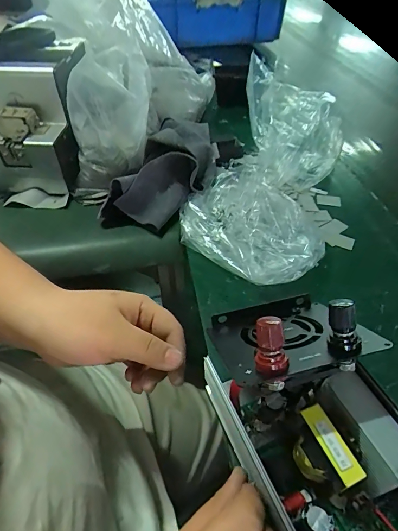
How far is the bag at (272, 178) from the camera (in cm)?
44.8
